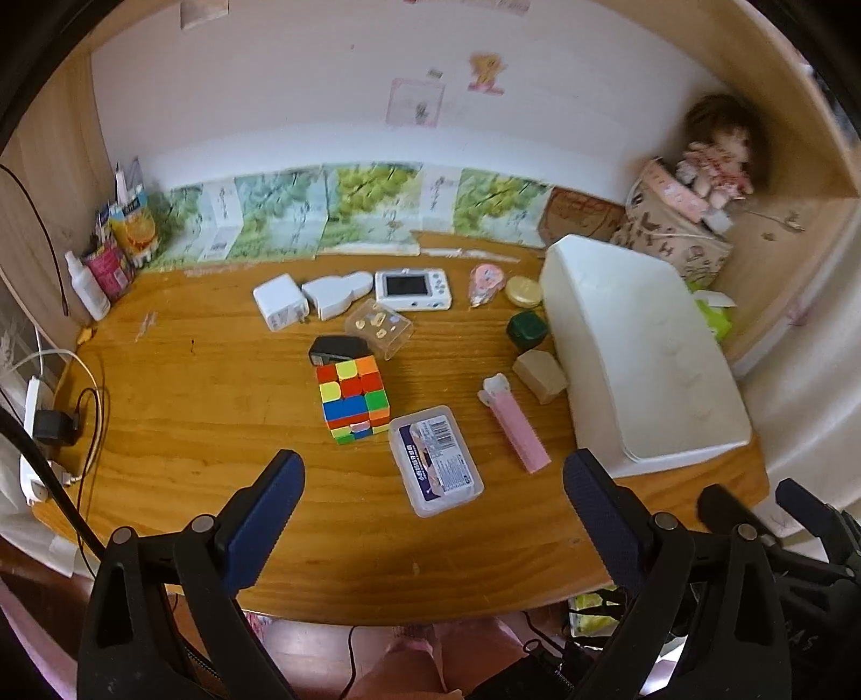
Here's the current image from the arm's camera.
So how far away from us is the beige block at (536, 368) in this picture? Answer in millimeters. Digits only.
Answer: 352
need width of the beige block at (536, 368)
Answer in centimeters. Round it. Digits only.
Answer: 6
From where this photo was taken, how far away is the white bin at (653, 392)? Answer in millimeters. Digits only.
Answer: 385
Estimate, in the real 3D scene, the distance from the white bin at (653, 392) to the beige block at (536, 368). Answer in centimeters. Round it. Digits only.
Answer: 20
